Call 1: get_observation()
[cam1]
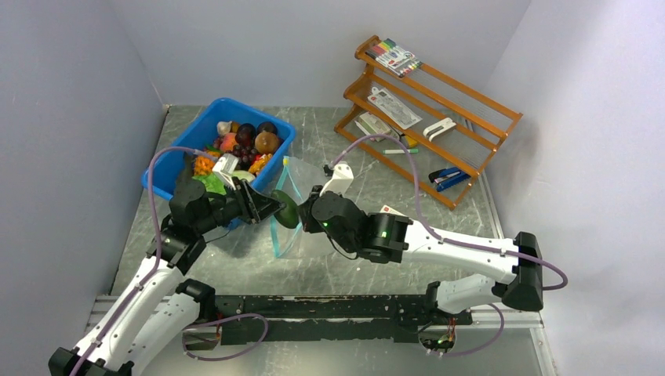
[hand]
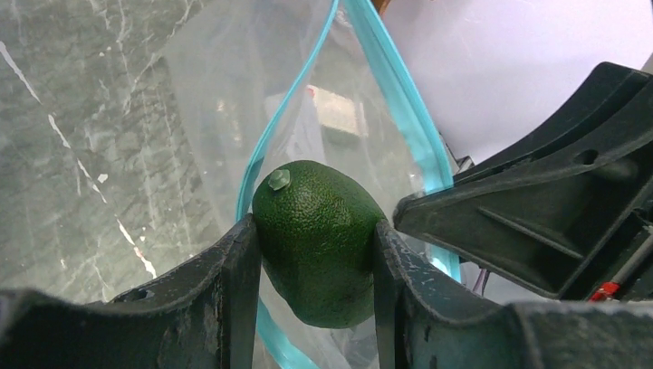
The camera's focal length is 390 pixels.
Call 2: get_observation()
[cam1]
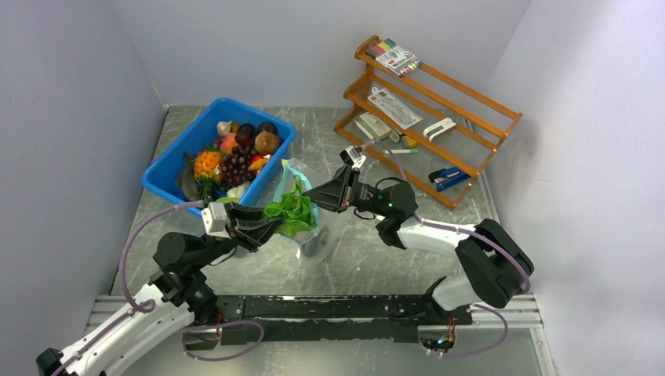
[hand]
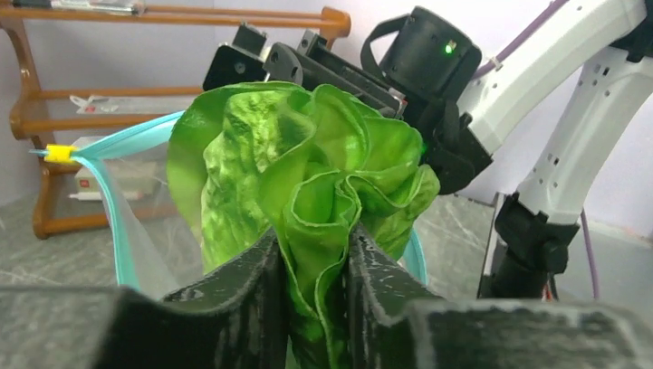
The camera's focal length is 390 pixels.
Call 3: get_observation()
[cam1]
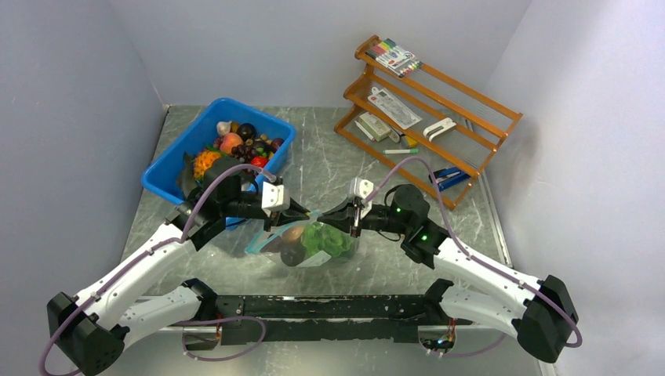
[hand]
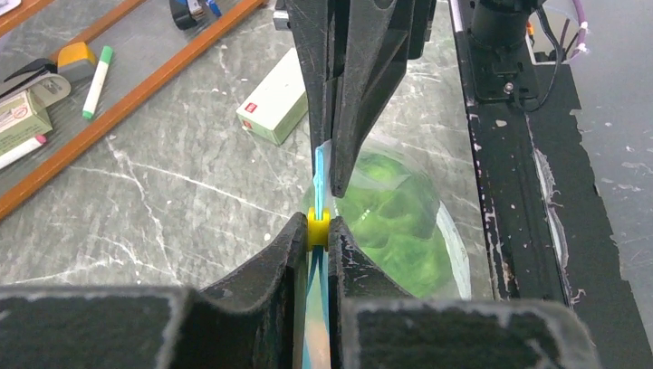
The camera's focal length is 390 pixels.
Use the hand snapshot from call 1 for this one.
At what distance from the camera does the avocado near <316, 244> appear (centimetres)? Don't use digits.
Thirteen centimetres.
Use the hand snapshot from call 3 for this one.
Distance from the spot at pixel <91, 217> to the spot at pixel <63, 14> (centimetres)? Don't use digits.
Forty centimetres.
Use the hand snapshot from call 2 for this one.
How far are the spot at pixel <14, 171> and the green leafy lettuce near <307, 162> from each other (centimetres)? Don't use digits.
Sixty-eight centimetres.
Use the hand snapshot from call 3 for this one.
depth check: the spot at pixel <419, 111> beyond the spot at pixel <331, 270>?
Yes.
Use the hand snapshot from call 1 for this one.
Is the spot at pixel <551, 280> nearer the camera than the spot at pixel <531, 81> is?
Yes.
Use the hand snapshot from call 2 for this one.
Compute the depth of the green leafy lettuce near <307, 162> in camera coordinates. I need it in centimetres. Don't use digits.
Fourteen centimetres.
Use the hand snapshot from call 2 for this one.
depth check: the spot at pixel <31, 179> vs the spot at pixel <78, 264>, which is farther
The spot at pixel <31, 179>.
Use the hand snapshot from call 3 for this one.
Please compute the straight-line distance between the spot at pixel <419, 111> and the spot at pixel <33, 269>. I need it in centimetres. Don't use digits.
Forty-eight centimetres.
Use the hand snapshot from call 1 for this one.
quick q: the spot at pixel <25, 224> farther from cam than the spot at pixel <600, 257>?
Yes.
